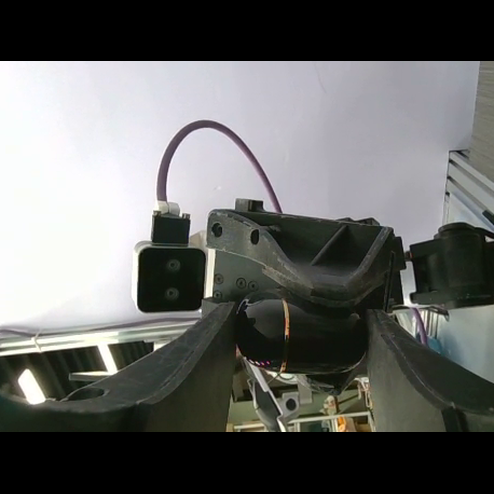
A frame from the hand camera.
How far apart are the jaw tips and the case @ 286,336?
2.0 cm
